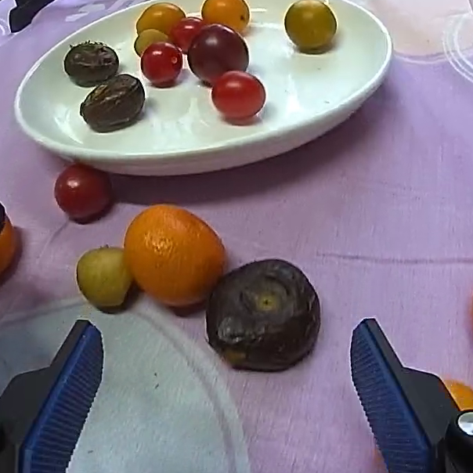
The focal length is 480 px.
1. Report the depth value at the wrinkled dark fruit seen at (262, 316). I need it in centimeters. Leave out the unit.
17.4
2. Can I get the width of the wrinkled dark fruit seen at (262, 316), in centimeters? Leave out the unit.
4.3
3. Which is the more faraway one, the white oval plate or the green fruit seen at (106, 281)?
white oval plate
